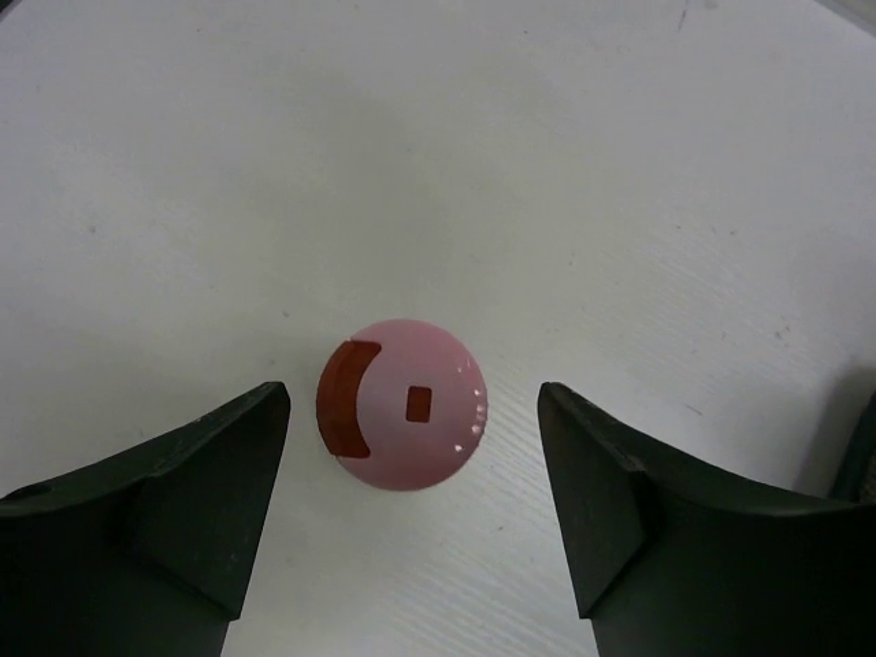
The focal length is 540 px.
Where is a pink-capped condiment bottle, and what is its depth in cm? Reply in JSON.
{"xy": [404, 426], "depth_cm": 14.2}
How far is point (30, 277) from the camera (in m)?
0.240
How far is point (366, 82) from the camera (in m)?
0.279
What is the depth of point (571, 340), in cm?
26.5
